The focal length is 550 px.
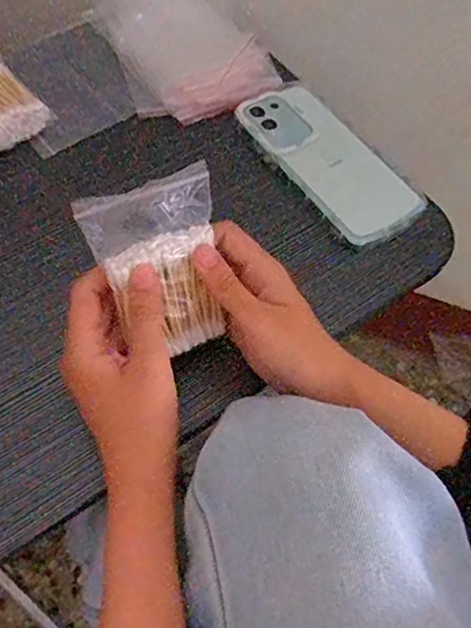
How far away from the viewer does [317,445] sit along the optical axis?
26.7 centimetres

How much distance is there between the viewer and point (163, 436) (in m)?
0.294

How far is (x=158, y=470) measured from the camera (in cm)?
28.8

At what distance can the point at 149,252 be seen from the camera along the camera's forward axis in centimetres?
30.8

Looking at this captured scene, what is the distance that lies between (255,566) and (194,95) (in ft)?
1.209

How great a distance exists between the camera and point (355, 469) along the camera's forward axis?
0.260m

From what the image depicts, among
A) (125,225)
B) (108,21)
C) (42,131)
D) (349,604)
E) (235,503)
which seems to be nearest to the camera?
(349,604)

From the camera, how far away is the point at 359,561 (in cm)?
24.4

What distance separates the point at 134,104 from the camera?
474 millimetres

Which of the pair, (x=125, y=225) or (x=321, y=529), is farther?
(x=125, y=225)

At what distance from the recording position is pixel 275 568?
25.1 centimetres

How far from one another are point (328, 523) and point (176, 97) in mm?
364

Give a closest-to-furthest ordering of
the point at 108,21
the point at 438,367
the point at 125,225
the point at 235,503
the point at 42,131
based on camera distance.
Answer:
the point at 235,503 → the point at 125,225 → the point at 42,131 → the point at 108,21 → the point at 438,367

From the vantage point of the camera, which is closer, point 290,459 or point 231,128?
point 290,459

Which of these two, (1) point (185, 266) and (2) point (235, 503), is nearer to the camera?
(2) point (235, 503)

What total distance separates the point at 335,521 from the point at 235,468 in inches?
2.17

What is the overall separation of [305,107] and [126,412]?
311 millimetres

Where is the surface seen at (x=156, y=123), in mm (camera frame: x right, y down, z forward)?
(-67, -160, 473)

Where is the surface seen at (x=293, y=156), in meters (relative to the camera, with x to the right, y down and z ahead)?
(0.046, -0.124, 0.447)

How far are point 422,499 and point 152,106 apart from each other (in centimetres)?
36.9

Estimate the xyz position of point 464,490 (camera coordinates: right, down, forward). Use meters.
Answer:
(0.130, 0.101, 0.310)

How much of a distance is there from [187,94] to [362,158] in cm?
15.4

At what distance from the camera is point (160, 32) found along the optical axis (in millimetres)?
487
